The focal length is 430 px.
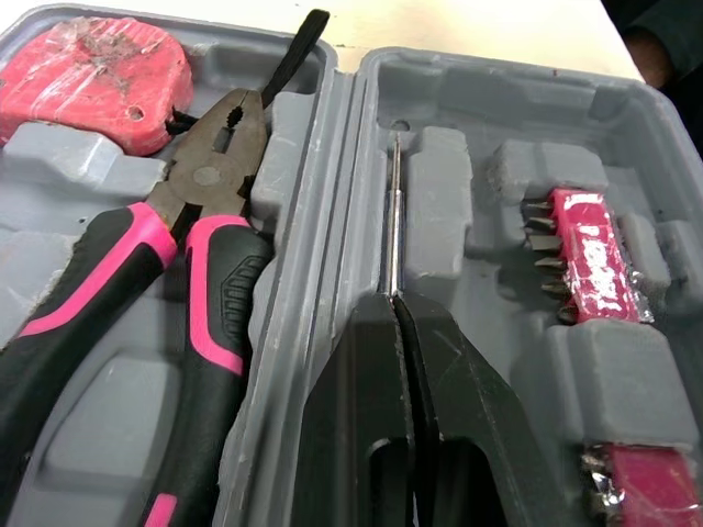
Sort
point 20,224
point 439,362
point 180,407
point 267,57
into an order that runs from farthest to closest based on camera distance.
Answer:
1. point 267,57
2. point 20,224
3. point 180,407
4. point 439,362

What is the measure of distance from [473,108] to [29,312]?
15.0cm

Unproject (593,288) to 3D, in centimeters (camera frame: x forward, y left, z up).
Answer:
(10.8, -6.0, -0.6)

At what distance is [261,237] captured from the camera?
113mm

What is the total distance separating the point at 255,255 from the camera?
4.22 inches

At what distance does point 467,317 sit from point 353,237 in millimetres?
39

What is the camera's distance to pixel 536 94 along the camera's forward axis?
6.10 inches

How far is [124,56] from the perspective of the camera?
14.3 centimetres

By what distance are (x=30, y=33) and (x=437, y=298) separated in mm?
168

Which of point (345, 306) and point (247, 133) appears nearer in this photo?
point (345, 306)

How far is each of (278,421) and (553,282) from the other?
8.0cm

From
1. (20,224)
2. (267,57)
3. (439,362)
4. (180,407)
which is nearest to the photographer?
(439,362)

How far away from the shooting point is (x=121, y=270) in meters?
0.101

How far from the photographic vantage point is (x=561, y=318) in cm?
11.1

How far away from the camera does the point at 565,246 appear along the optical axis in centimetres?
11.7

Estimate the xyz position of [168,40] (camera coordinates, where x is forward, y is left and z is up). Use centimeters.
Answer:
(15.1, 6.6, 8.0)

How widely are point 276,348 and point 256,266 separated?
0.025m

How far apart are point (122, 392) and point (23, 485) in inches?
0.94

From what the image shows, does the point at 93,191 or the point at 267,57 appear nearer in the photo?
the point at 93,191

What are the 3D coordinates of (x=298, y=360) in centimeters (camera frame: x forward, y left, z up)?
(9.1, 1.2, -2.0)

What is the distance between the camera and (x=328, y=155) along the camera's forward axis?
0.403ft

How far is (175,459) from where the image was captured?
0.267 ft

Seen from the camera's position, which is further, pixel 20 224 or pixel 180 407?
pixel 20 224
